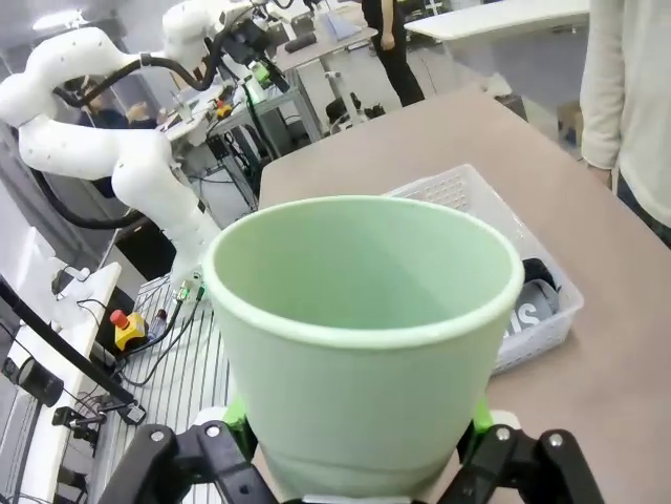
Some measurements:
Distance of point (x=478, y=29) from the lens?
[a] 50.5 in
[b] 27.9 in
a
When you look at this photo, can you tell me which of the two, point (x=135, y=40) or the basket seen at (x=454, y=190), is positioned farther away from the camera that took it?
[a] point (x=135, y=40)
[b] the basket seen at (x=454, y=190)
a
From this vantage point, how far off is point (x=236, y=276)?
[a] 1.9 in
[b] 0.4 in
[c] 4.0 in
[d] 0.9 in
c
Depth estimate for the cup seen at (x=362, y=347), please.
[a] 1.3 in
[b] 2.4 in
b
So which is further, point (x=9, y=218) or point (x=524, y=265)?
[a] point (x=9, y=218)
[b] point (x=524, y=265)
a
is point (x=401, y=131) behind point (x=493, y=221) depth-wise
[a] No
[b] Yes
b
